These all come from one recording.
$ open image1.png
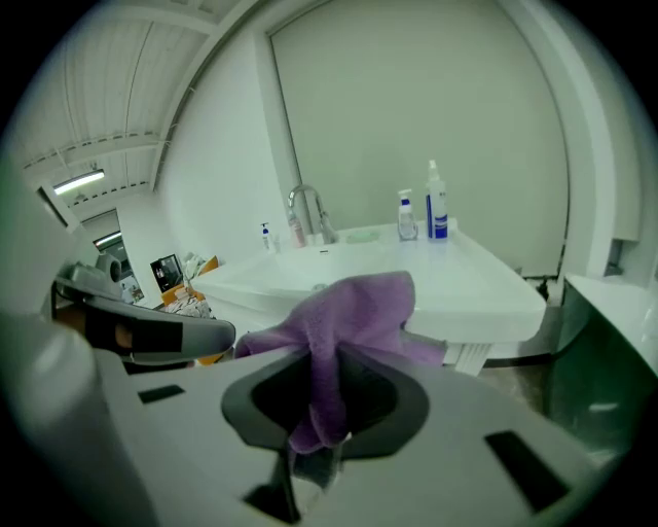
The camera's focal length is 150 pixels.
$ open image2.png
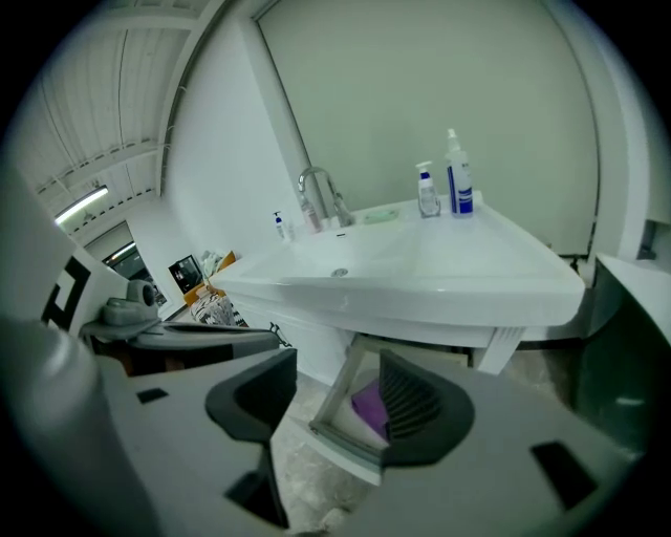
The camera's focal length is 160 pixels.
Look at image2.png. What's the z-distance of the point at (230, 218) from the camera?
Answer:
116.2 centimeters
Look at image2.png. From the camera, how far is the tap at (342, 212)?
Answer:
59.4 centimeters
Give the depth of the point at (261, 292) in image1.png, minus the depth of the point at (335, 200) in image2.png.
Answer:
-29.2 centimeters
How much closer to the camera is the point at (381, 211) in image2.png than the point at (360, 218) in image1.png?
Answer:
27.1 centimeters
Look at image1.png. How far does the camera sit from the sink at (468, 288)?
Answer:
16.7 centimeters
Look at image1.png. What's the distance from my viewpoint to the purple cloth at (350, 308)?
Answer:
10.8 centimeters
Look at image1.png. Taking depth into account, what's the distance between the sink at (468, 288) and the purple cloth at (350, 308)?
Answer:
17.9 centimeters
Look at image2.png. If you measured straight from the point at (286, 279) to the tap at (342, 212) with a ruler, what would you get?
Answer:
40.6 centimeters
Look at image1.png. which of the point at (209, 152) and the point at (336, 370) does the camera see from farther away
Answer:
The point at (209, 152)
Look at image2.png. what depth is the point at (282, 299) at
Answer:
30.6 centimeters
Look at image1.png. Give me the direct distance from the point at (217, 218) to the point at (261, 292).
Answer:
127.1 centimeters
